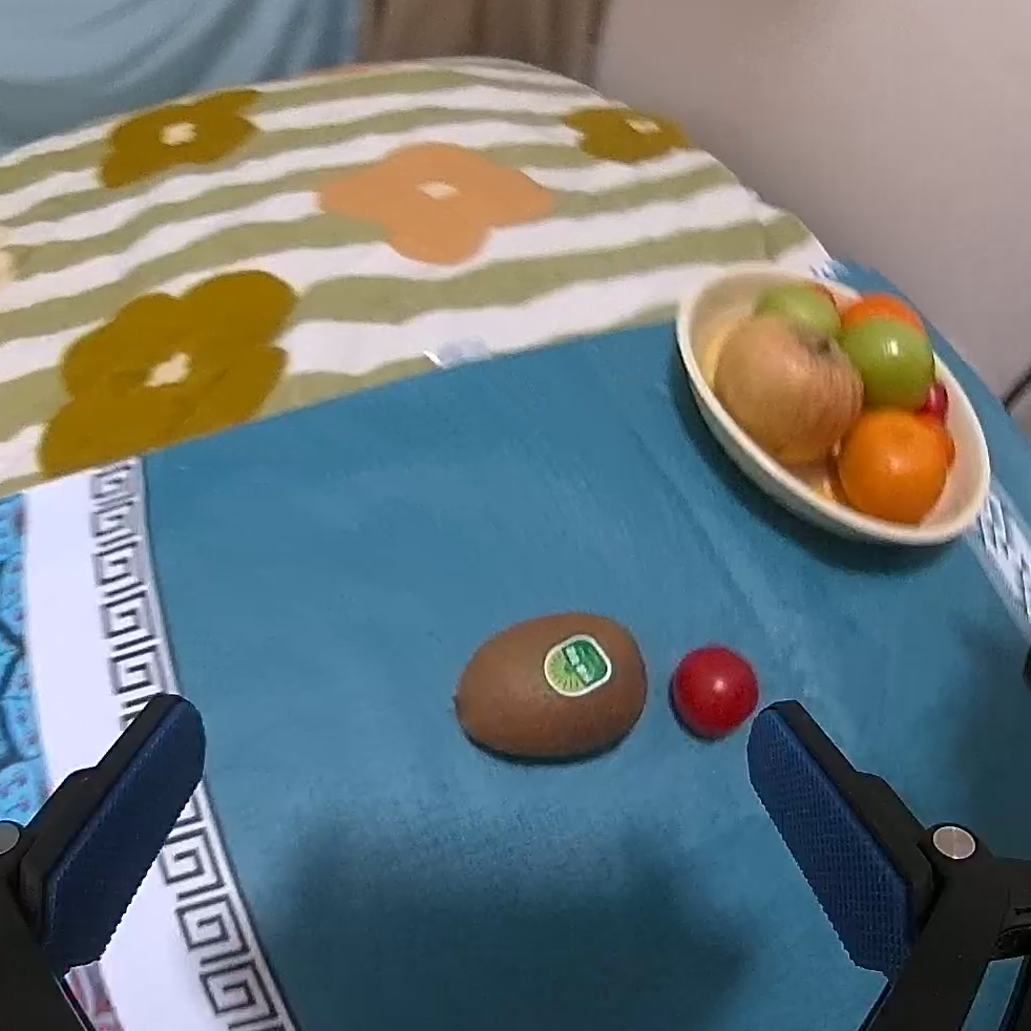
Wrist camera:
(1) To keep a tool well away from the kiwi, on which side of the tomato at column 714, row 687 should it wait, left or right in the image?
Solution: right
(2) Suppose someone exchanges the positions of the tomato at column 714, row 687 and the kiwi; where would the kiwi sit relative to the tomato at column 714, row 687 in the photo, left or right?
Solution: right
